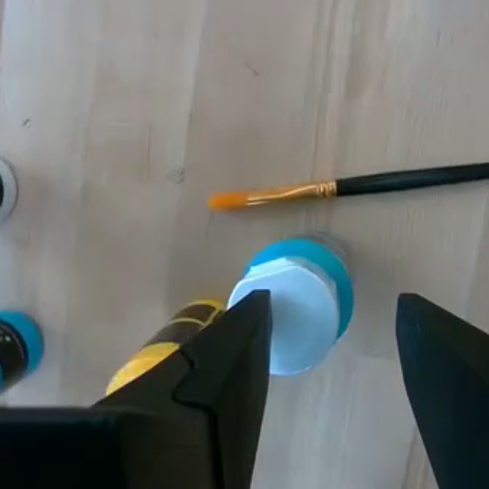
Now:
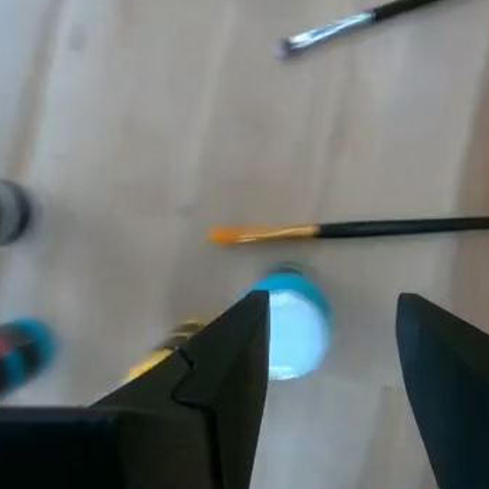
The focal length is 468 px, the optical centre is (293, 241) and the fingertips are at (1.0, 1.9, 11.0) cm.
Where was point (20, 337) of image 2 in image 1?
out of view
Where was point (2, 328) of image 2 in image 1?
out of view
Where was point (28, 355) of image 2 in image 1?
[9, 354]
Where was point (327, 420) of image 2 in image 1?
[356, 408]
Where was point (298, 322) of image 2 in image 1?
[312, 302]
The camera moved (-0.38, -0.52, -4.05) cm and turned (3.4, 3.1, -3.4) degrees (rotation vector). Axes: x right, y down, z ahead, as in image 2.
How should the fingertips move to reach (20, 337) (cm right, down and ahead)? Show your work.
Same point in image 1: out of view, so can't triangulate
Depth by eye ≈ 22.6 cm
Right of the camera = (x − centre x) × depth ÷ focal length = (20 − 293) × 22.6 ÷ 468 = -13.2 cm
Down from the camera = (y − centre y) × depth ÷ focal length = (337 − 241) × 22.6 ÷ 468 = 4.6 cm
From the fingertips = (right, down, depth) − fingertips = (-13.2, 4.6, 22.6) − (1.0, 1.9, 11.0) = (-14.2, 2.7, 11.6) cm
Between the fingers? no
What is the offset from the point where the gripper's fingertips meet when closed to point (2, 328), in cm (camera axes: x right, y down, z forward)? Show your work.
Same point in image 1: out of view, so can't triangulate
Depth by eye ≈ 22.5 cm
Right of the camera ≈ -14.2 cm
Down from the camera ≈ 4.3 cm
From the fingertips = (right, down, depth) − fingertips = (-14.2, 4.3, 22.5) − (1.0, 1.9, 11.0) = (-15.2, 2.4, 11.5) cm
Between the fingers? no
